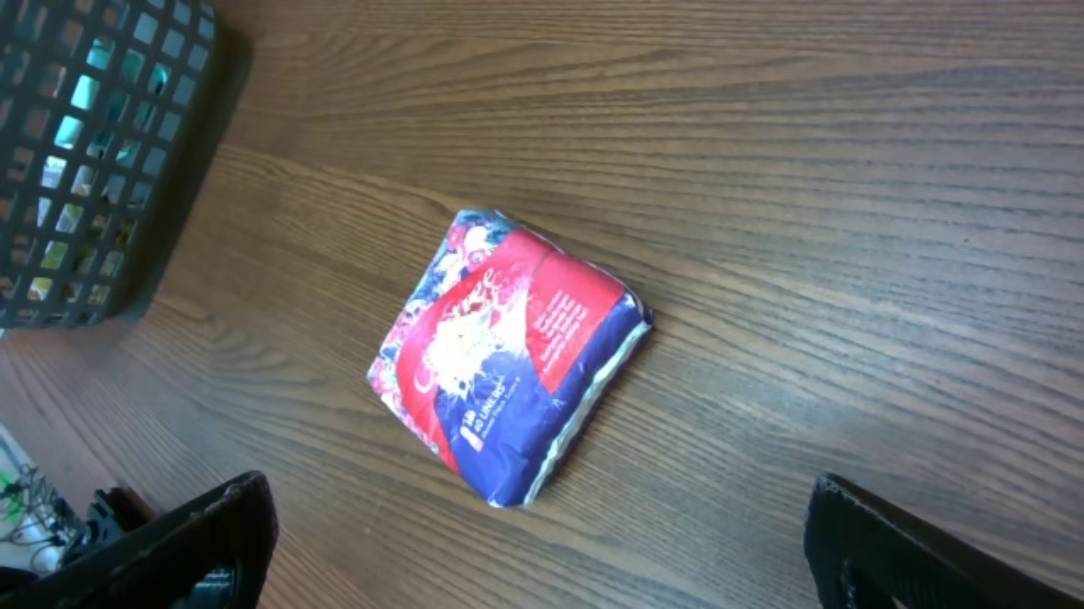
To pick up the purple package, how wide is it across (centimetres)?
It's about 12.4 centimeters across.
